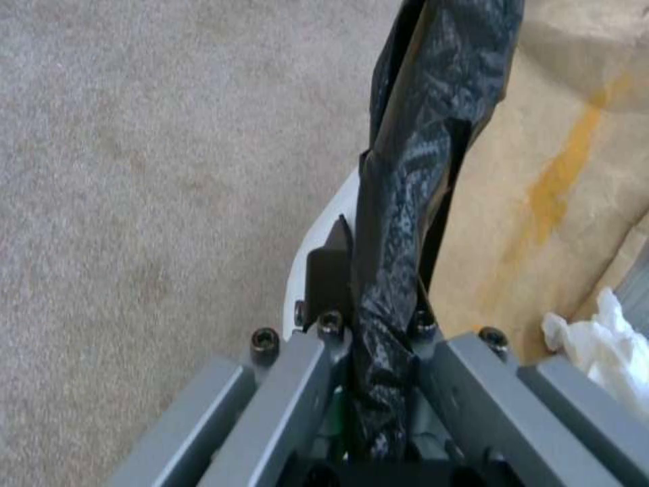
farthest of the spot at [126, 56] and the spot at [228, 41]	The spot at [228, 41].
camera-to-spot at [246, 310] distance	405 mm.
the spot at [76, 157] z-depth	378 mm.
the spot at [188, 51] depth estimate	473 mm.
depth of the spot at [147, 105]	427 mm.
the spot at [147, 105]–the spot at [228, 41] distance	148 mm.
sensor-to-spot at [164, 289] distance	376 mm.
